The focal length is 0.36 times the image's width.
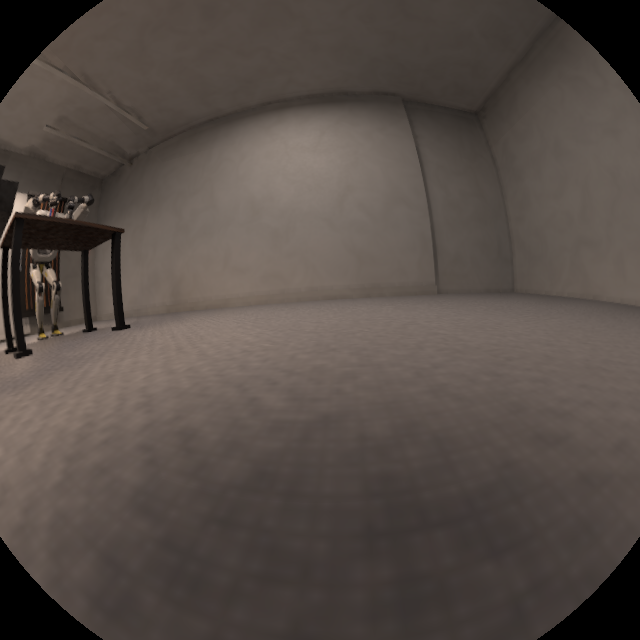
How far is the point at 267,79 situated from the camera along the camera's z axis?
6.295 ft

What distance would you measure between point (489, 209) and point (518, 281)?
1.155 m

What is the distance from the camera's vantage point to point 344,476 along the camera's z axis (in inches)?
6.27

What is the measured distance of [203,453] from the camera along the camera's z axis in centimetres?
18.6

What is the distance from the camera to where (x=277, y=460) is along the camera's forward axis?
0.183 meters

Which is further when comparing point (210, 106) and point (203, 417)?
point (210, 106)

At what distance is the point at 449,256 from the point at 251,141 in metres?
3.263

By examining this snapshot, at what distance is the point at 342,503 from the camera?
130mm

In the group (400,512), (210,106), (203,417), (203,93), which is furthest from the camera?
(210,106)

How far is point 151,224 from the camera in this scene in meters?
2.913

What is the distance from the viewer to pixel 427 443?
18.5 centimetres

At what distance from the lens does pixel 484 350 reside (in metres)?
0.423

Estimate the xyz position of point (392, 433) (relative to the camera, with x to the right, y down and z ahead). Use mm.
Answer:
(74, 116, 212)

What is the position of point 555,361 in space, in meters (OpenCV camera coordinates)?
(0.456, 0.080, 0.280)

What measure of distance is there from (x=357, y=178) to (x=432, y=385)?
2990 millimetres

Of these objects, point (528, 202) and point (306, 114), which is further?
point (306, 114)

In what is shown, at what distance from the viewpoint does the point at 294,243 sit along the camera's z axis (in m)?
2.781

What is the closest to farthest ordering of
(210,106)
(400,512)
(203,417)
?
(400,512) → (203,417) → (210,106)

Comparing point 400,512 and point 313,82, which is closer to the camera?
point 400,512

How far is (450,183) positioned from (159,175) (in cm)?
465.4

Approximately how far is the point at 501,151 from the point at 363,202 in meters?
2.572

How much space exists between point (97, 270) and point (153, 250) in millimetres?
1909

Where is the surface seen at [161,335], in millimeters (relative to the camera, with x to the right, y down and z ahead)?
(-761, 74, 938)
